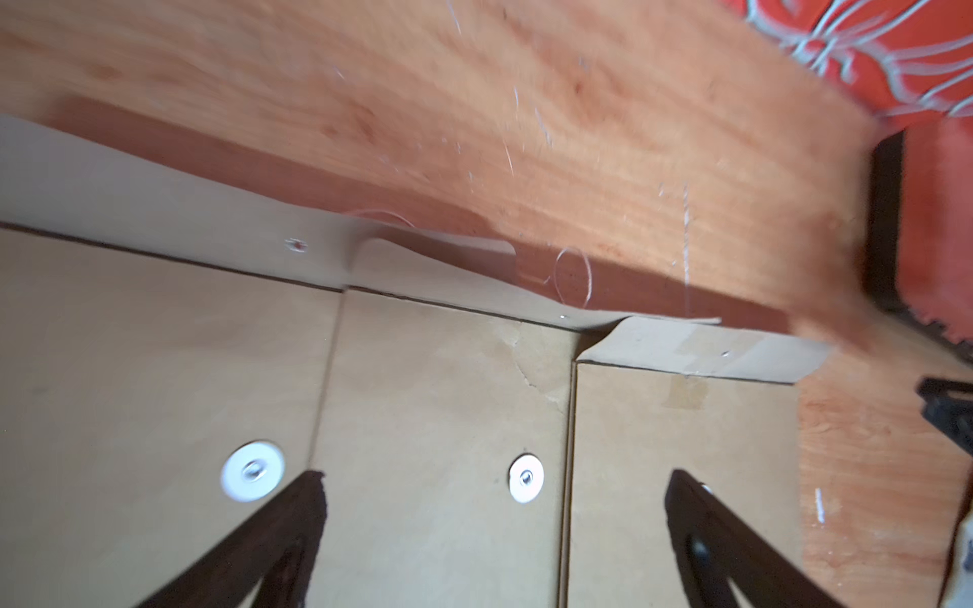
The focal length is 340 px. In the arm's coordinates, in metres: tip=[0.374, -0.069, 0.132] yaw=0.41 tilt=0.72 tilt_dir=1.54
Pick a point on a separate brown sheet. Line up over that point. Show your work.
Separate brown sheet: pixel (451, 385)
Spot straight below the gripper: (426, 421)
Error right in the picture: about 0.014 m
Error up in the picture: about 0.019 m
Picture right, in the arm's axes = (cos(yaw), sin(yaw)) = (cos(0.41), sin(0.41)) = (0.917, 0.399)
Picture up, in the arm's axes = (-sin(yaw), cos(yaw)) = (-0.399, 0.917)
Move = error right * picture right + error up * picture up = 0.014 * (0.917, 0.399) + 0.019 * (-0.399, 0.917) = (0.005, 0.023) m
New position = tip + move = (0.374, -0.069) + (0.005, 0.023) = (0.379, -0.046) m
Length of the move = sqrt(0.005^2 + 0.023^2) = 0.024 m
Lined up before the move (within 0.02 m)? 0.024 >= 0.02, so no
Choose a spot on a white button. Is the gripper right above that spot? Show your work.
White button: pixel (525, 469)
Spot straight below the gripper: (426, 421)
Error right in the picture: about 0.062 m
Error up in the picture: about -0.031 m
Picture right, in the arm's axes = (cos(yaw), sin(yaw)) = (cos(0.41), sin(0.41)) = (0.917, 0.399)
Picture up, in the arm's axes = (-sin(yaw), cos(yaw)) = (-0.399, 0.917)
Move = error right * picture right + error up * picture up = 0.062 * (0.917, 0.399) + (-0.031) * (-0.399, 0.917) = (0.069, -0.004) m
New position = tip + move = (0.374, -0.069) + (0.069, -0.004) = (0.443, -0.073) m
Length of the move = sqrt(0.069^2 + (-0.004)^2) = 0.069 m
Lined up (within 0.02 m)? 0.069 >= 0.02, so no
